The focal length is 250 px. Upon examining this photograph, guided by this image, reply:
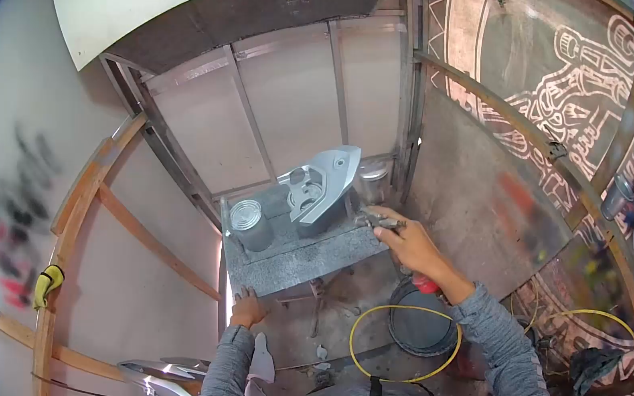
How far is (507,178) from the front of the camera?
735mm

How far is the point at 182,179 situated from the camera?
1343mm

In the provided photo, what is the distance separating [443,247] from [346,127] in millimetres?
928

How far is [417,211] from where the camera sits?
5.065 feet

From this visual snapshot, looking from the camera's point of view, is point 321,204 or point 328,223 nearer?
point 321,204

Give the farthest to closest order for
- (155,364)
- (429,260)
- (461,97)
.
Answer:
(461,97) > (155,364) > (429,260)

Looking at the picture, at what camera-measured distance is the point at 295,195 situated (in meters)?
0.704

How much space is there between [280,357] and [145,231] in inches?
38.88

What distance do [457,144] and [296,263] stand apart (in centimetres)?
91.2

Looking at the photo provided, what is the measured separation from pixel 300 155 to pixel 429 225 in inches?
35.85

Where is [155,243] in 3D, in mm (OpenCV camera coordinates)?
(-755, 206, 960)

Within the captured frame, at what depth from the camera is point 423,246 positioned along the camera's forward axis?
34.6cm

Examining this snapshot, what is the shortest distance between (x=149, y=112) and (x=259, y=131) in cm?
63.6

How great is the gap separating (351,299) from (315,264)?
0.839m

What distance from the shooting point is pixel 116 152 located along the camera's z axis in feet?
2.584

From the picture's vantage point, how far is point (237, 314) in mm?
508

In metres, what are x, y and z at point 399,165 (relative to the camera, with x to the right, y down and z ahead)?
(0.580, -0.236, 1.673)

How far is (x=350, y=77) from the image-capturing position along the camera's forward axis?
1.184 meters

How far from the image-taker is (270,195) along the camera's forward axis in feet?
2.908

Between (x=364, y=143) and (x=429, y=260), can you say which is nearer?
(x=429, y=260)

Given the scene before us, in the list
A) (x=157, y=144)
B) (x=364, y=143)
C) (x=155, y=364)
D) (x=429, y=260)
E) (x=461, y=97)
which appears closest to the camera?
(x=429, y=260)

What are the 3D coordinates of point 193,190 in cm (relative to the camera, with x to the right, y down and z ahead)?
(-77.1, -5.4, 141.2)
